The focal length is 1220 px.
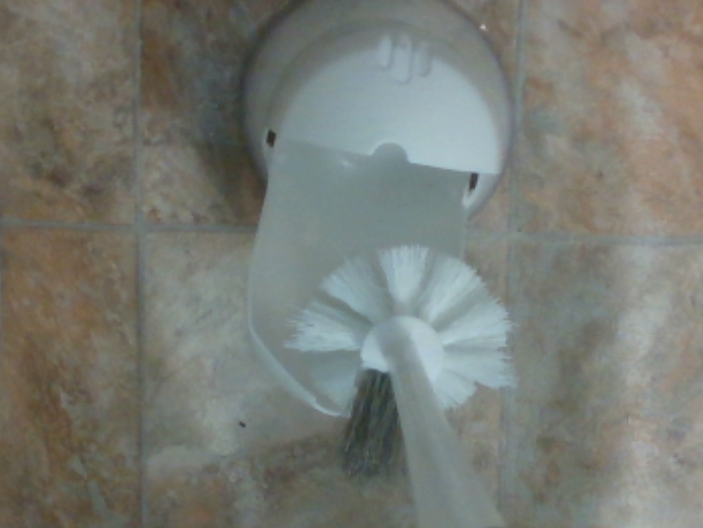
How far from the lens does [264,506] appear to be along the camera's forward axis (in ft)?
2.013

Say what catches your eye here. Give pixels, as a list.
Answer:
- brush holder [373,129]

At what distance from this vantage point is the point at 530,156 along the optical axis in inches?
23.04

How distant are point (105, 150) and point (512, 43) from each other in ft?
0.653

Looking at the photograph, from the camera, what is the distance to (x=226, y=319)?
1.969ft

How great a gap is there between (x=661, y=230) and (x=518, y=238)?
6.6 centimetres

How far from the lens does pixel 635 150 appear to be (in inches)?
23.08

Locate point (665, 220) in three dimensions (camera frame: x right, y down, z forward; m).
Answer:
(0.148, -0.020, 0.592)

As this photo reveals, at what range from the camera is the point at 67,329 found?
0.599 meters

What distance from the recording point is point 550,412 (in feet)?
1.986

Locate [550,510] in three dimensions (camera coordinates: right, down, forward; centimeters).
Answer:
(9.8, 12.2, 61.3)

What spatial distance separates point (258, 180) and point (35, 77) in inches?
4.64

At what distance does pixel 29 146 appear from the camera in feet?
1.917

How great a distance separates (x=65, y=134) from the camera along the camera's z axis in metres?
0.584

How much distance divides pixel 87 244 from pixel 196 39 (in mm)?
113
